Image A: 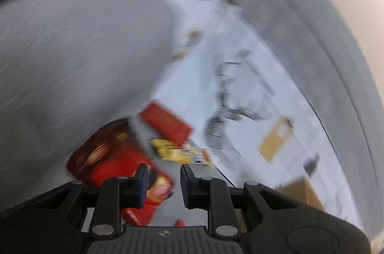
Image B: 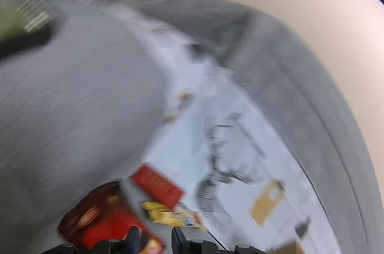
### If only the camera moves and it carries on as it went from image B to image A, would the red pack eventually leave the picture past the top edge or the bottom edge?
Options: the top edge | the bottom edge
the top edge

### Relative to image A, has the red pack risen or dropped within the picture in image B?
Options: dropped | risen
dropped

